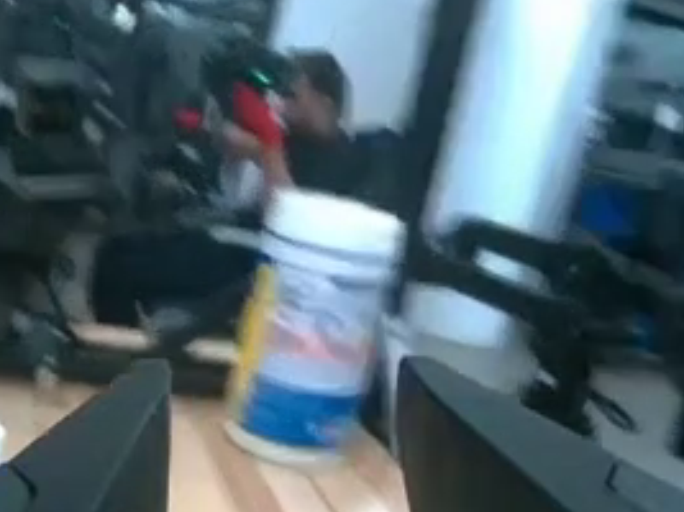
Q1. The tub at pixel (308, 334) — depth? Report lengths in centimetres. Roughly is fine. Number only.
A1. 65

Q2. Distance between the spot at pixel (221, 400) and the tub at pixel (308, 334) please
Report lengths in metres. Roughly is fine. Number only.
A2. 0.17

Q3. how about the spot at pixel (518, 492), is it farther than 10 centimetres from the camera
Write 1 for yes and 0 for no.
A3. 0

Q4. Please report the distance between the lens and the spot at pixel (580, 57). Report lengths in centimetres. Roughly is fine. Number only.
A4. 492

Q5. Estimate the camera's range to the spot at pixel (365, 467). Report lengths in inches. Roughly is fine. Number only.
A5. 28

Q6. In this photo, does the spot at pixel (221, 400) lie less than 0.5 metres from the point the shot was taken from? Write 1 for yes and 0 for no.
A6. 0

